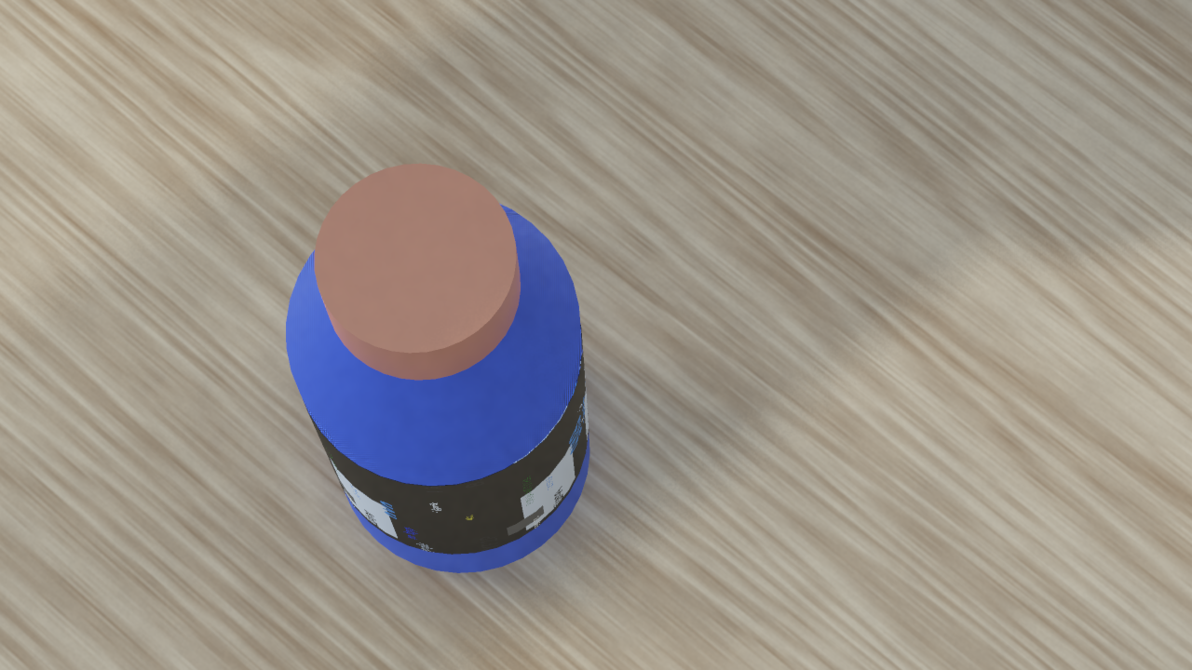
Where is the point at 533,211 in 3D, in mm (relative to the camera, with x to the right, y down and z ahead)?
(-12, -24, 471)

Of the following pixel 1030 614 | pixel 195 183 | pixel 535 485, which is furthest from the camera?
pixel 195 183

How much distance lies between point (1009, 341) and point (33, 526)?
18.7cm

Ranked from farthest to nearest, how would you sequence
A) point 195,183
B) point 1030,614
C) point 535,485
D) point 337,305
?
point 195,183 → point 1030,614 → point 535,485 → point 337,305

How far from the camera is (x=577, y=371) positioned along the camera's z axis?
393 millimetres

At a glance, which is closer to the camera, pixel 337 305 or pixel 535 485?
pixel 337 305

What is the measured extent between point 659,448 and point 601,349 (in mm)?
23

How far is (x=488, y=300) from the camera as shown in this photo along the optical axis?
356 millimetres

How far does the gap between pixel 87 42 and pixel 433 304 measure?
0.160 meters

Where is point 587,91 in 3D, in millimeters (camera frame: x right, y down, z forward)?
(-2, -48, 479)

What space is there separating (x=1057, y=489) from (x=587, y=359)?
0.300 ft

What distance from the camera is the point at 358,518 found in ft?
1.481

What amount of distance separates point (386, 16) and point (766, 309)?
98 mm

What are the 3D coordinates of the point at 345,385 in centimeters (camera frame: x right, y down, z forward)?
(-3.9, 0.8, 37.4)

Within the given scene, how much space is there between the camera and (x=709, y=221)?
0.469 metres

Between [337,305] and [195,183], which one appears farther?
[195,183]

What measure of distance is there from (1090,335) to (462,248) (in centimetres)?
15.3

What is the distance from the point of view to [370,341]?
35.4 centimetres

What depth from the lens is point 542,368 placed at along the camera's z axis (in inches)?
14.90

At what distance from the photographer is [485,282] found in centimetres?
35.7

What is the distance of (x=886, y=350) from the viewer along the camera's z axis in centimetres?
46.0

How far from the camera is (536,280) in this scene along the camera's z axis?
0.378 m
